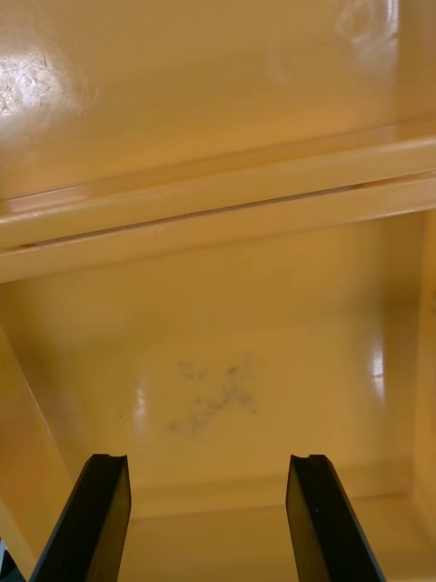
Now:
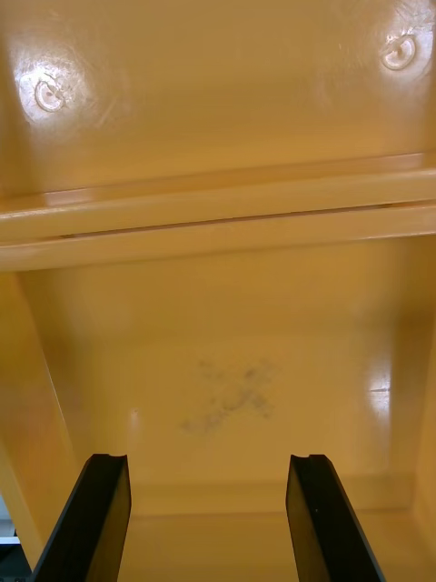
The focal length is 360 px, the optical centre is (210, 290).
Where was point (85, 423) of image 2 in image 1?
[72, 432]
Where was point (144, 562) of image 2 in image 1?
[144, 566]
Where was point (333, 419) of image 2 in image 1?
[324, 410]
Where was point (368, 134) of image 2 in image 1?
[332, 110]
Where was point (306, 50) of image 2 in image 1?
[256, 24]
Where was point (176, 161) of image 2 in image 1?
[131, 157]
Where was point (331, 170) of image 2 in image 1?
[293, 153]
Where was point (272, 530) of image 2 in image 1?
[272, 525]
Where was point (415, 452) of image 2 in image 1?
[411, 437]
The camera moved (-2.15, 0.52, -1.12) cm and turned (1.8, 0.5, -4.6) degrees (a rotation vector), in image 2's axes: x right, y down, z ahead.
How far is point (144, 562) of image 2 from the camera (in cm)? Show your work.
Match in image 1: (144, 566)
Lens distortion: small
Without the rotation = (144, 566) rotated by (-1.8, -0.5, 4.6) degrees = (116, 578)
Shift in x = 116 - 144 = -28 px
Pixels from centre = 116 - 210 = -94 px
Depth = (focal length × move right - pixels from centre × move ahead) / shift = (360 × (-2.15) - (-94) × (-1.12)) / (-28) = (-774 - 105.28) / (-28) = -879.28 / (-28) = 31.4 cm
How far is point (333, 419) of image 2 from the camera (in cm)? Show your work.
Match in image 1: (324, 410)
Lens distortion: small
Without the rotation = (324, 410) rotated by (-1.8, -0.5, 4.6) degrees = (311, 431)
Shift in x = 311 - 333 = -22 px
Pixels from centre = 311 - 210 = 101 px
Depth = (focal length × move right - pixels from centre × move ahead) / shift = (360 × (-2.15) - 101 × (-1.12)) / (-22) = (-774 - (-113.12)) / (-22) = -660.88 / (-22) = 30.0 cm
